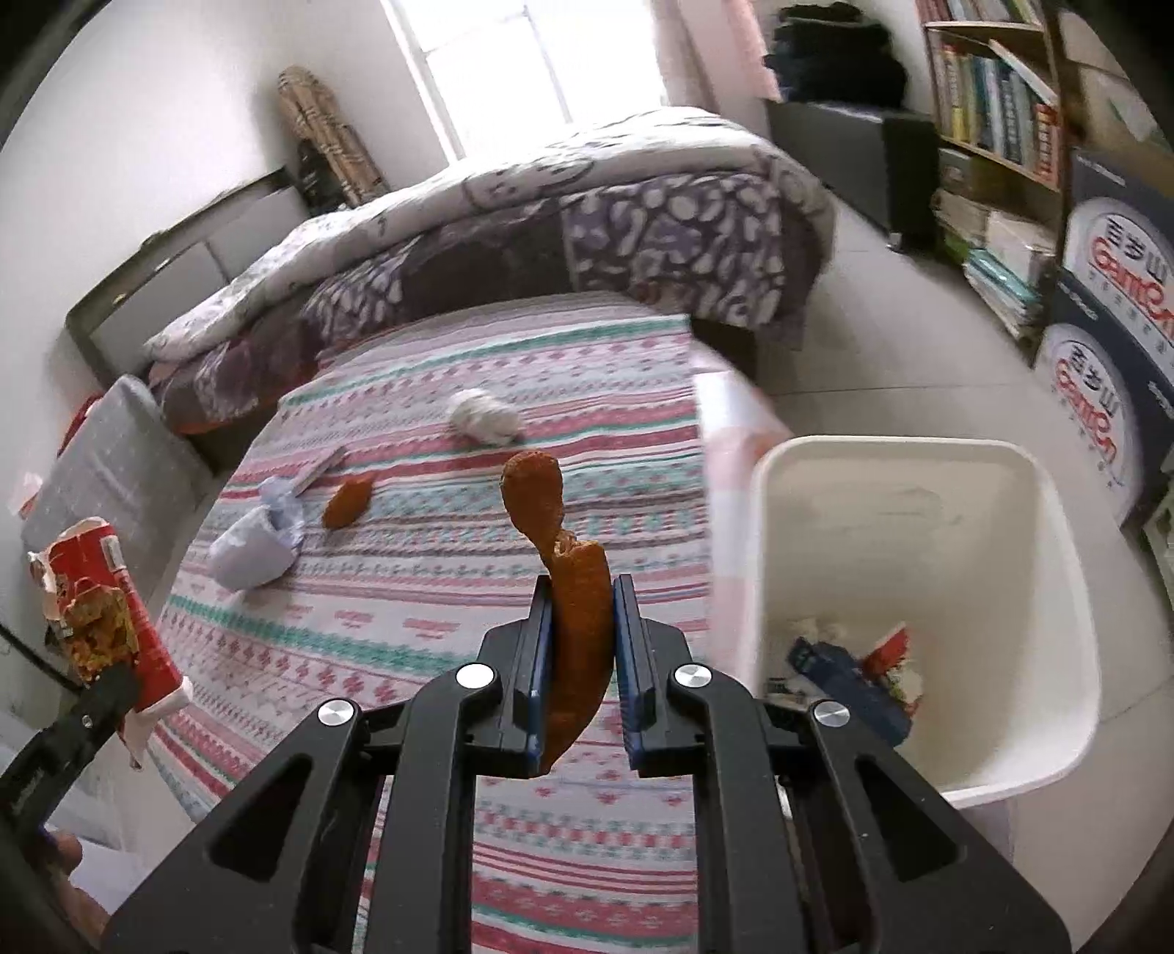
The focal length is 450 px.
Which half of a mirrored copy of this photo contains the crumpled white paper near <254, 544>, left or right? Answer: right
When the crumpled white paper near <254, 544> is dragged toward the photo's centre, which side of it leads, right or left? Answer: right
